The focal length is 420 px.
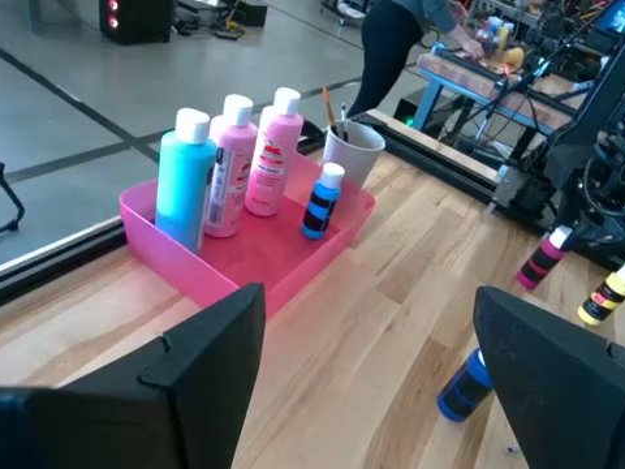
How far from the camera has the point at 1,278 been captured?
14.91 inches

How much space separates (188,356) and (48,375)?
0.334m

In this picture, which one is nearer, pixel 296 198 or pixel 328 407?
pixel 328 407

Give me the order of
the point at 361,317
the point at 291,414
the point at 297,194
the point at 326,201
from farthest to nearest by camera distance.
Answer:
the point at 297,194 → the point at 326,201 → the point at 361,317 → the point at 291,414

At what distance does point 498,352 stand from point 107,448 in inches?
3.04

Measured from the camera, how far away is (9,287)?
0.373m

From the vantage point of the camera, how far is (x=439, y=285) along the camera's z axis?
0.548 metres

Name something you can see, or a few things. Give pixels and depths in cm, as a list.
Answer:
- tiny blue bottle [326,199]: 51.5 cm

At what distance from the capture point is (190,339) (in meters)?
0.075

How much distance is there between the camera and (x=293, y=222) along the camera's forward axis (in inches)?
22.58

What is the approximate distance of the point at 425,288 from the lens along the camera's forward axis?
1.760 feet

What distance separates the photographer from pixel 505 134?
3.170m

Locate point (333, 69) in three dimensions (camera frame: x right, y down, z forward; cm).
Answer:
(21.2, -159.3, 407.9)

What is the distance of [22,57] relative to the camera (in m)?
2.633

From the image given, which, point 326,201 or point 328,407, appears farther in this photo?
point 326,201

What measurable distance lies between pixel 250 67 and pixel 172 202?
3.479 meters

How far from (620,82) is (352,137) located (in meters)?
0.411

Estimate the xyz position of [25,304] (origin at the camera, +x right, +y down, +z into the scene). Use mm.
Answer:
(-250, 61, 376)
